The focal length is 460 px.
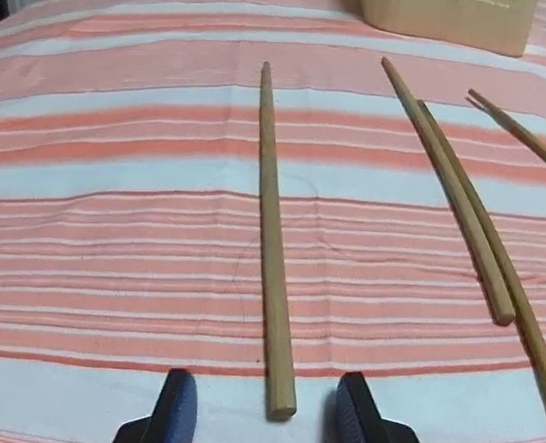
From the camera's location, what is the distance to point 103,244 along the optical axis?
164mm

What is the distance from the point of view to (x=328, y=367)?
129mm

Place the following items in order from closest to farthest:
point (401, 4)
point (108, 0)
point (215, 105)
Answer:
point (215, 105) < point (401, 4) < point (108, 0)

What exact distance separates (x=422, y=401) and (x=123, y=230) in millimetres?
122

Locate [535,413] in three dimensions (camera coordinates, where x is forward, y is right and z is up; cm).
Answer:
(11.6, 8.1, -5.6)

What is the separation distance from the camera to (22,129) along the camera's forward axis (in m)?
0.231

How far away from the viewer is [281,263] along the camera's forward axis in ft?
0.523

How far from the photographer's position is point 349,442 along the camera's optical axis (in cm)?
9.7

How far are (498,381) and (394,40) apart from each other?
30.4 centimetres

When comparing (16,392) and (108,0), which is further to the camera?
(108,0)

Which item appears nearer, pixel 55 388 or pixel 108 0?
pixel 55 388

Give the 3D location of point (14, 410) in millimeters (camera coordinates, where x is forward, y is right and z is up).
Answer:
(110, -75, -53)

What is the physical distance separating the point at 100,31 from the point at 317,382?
0.349 meters

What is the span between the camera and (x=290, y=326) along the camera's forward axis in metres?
0.140

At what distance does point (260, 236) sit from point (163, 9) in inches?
12.77

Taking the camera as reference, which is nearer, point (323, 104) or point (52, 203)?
point (52, 203)

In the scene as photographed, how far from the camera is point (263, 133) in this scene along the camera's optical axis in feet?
0.742

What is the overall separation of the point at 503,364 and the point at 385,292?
0.156 feet

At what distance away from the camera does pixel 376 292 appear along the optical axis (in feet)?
0.501

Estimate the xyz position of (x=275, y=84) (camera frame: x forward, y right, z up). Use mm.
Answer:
(273, 2, 83)

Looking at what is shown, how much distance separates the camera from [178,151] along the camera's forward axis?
0.212 metres

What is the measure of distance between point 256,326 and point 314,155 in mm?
101

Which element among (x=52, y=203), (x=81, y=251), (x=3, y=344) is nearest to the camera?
(x=3, y=344)
